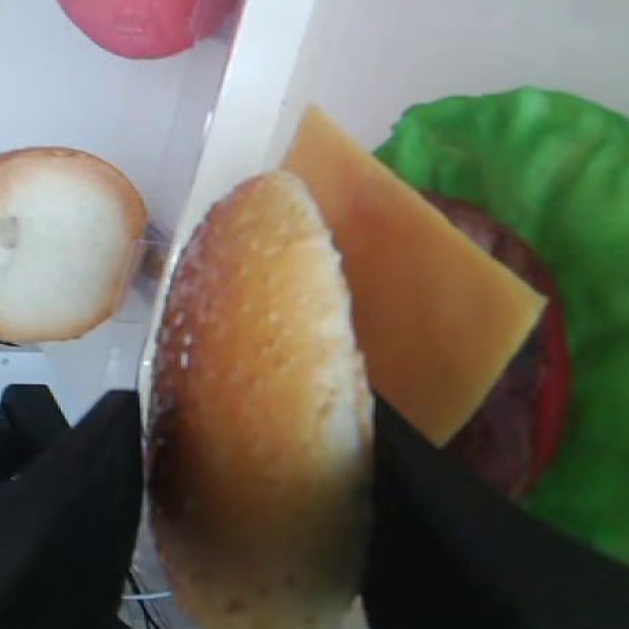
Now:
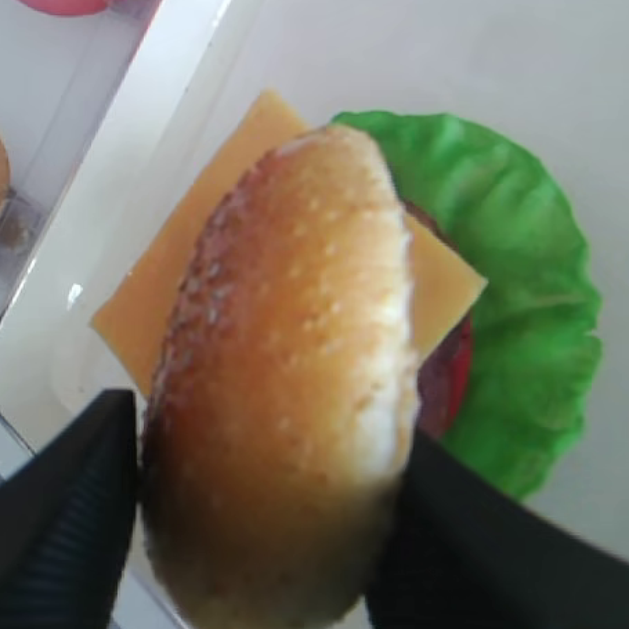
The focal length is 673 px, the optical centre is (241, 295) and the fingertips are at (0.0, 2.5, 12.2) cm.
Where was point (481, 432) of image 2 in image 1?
[592, 471]
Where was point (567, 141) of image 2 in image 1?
out of view
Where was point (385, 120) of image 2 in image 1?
[458, 107]
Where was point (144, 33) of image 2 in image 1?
[229, 57]
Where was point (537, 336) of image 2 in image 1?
out of view
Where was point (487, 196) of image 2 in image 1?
[578, 181]
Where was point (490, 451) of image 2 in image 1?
[604, 494]
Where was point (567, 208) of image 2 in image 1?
out of view
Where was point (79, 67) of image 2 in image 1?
[182, 99]
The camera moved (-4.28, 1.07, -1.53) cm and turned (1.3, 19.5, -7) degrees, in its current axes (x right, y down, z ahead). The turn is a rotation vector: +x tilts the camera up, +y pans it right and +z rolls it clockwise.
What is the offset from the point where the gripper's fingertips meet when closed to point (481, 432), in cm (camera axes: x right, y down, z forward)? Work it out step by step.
Match in image 1: (592, 471)
Lens distortion: small
Corrected for the turn = (592, 471) rotated by (-1.3, -19.5, 7) degrees = (316, 493)
Shift in x = 316 - 481 = -165 px
Pixels from centre = 316 - 241 = 75 px
Depth = (focal length · move right - pixels from centre · move ahead) / shift = (673 · (-4.28) - 75 · (-1.53)) / (-165) = (-2880.44 - (-114.75)) / (-165) = -2765.69 / (-165) = 16.8 cm
Right of the camera = (x - centre x) · depth / focal length = (481 - 241) · 16.8 / 673 = 6.0 cm
Down from the camera = (y - centre y) · depth / focal length = (432 - 295) · 16.8 / 673 = 3.4 cm
From the fingertips = (right, down, depth) - fingertips = (6.0, 3.4, 16.8) - (0.0, 2.5, 12.2) = (6.0, 0.9, 4.6) cm
Between the fingers? no
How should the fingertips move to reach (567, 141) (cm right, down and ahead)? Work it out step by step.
Match in image 1: out of view, so can't triangulate
Estimated depth ≈ 19.0 cm
Right of the camera = (x - centre x) · depth / focal length = (567 - 241) · 19.0 / 673 = 9.2 cm
Down from the camera = (y - centre y) · depth / focal length = (141 - 295) · 19.0 / 673 = -4.3 cm
From the fingertips = (right, down, depth) - fingertips = (9.2, -4.3, 19.0) - (0.0, 2.5, 12.2) = (9.2, -6.8, 6.8) cm
Between the fingers? no
